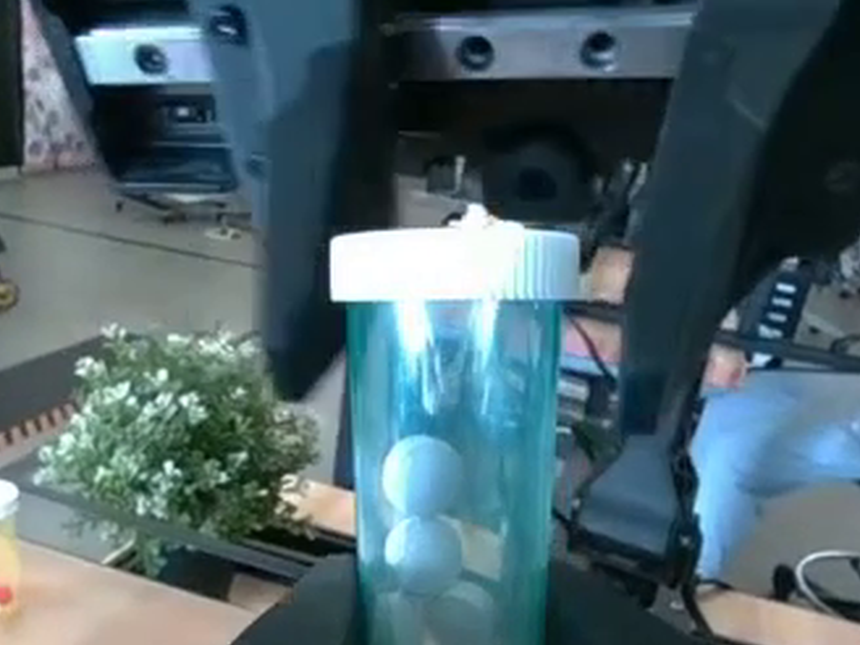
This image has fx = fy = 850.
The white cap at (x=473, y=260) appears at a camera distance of 0.086 metres.
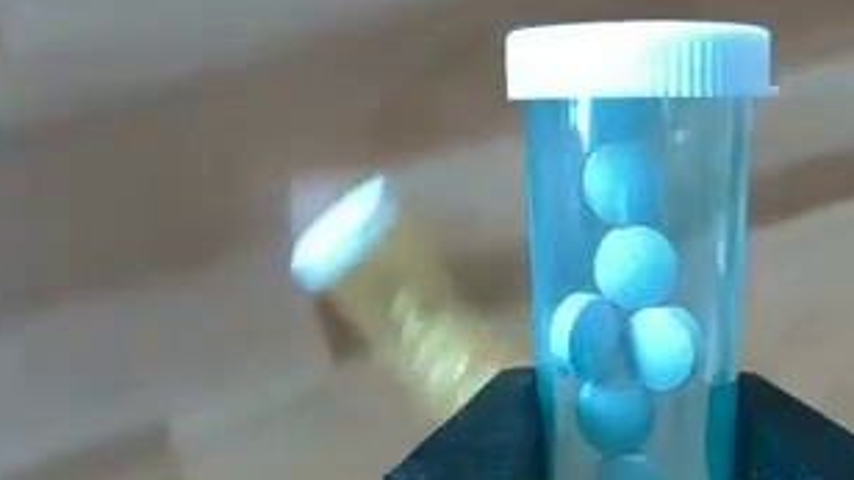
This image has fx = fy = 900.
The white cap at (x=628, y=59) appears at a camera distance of 0.085 metres.
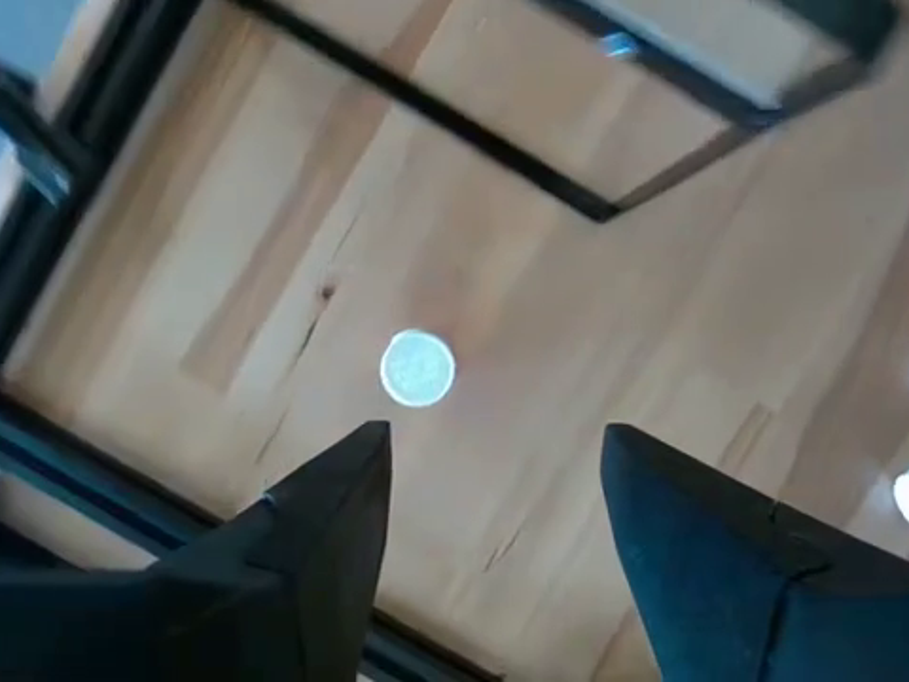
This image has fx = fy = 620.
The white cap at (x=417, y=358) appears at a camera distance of 0.220 metres.
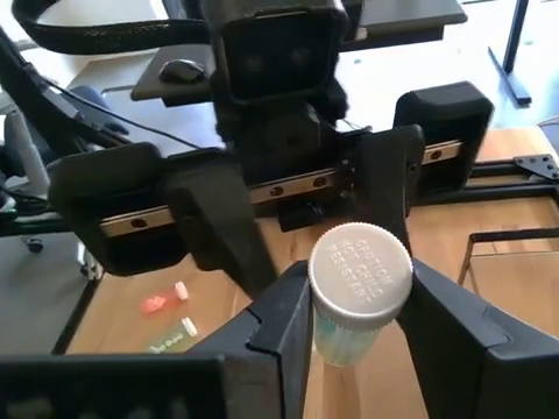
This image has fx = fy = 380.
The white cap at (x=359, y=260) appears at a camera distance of 0.095 metres.
